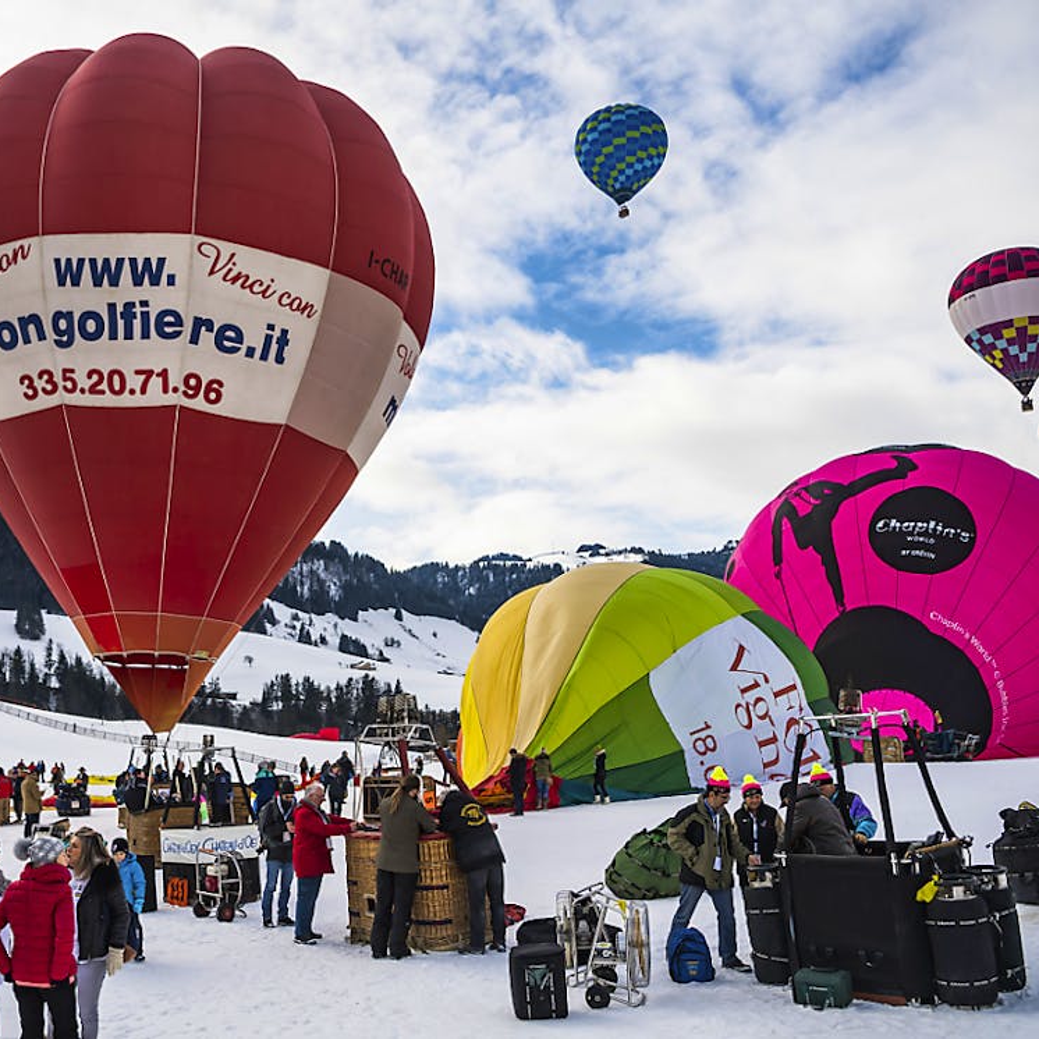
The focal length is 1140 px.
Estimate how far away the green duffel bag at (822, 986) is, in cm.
565.2
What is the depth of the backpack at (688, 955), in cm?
632.4
